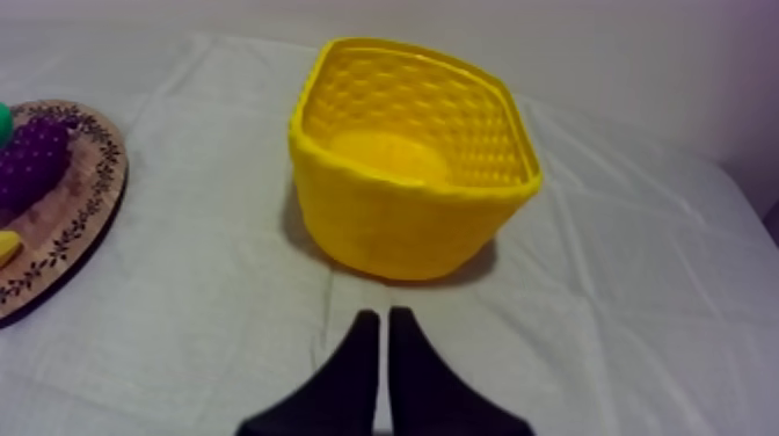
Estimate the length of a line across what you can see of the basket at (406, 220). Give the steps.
Actual span ≈ 16.2 cm
Edges: (290, 120), (520, 207)
Span in the image = √((520 − 290)² + (207 − 120)²) = 246 px
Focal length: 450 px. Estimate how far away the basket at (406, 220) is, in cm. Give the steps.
Depth = focal length × actual span ÷ span in the image = 450 × 16.2 ÷ 246 = 29.6 cm
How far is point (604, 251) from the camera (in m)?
0.439
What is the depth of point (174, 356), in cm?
25.5
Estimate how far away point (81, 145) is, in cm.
35.1
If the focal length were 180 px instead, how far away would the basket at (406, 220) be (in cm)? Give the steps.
Depth = focal length × actual span ÷ span in the image = 180 × 16.2 ÷ 246 = 11.9 cm
